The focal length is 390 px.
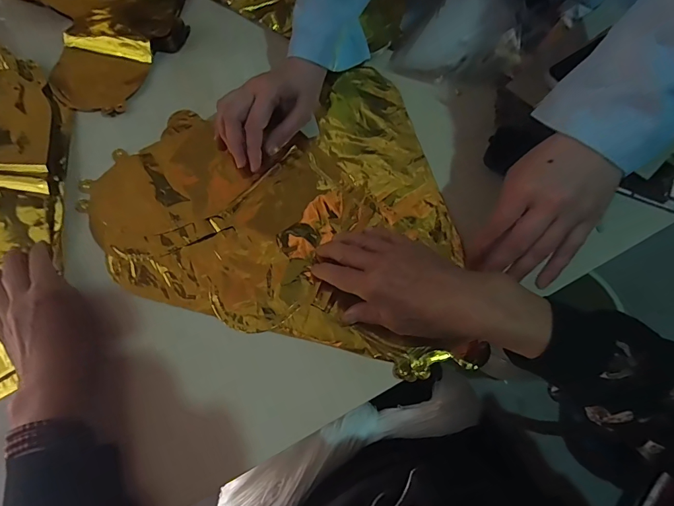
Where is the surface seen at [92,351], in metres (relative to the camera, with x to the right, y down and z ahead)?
(-0.226, 0.091, 0.334)

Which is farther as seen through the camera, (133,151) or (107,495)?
(133,151)

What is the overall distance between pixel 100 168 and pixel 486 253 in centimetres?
42.7

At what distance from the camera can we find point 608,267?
3.942 feet

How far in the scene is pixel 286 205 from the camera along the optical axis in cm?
43.6

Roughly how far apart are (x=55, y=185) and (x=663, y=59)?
573 mm

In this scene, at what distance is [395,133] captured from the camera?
0.488m

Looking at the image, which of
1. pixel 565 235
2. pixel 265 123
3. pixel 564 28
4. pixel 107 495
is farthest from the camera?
pixel 564 28

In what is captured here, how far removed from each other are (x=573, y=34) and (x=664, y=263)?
91.6 centimetres

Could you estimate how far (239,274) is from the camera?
398 millimetres

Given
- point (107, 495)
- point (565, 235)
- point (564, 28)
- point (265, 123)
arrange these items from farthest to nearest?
point (564, 28) → point (265, 123) → point (565, 235) → point (107, 495)

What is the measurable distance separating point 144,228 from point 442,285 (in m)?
0.314

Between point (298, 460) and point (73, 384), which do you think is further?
point (298, 460)

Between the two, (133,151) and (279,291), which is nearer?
(279,291)

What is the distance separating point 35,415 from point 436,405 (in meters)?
0.440

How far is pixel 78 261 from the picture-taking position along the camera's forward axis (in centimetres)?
37.8

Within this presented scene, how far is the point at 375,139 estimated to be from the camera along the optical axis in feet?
1.596

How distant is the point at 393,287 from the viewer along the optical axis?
1.087 ft

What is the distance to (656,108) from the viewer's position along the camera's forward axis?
33.5 centimetres

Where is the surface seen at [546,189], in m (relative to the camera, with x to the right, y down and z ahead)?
(0.171, -0.051, 0.344)

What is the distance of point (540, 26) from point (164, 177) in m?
0.455

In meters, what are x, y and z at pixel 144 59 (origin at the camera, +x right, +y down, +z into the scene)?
(-0.249, -0.249, 0.494)

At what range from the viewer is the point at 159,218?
0.418 m
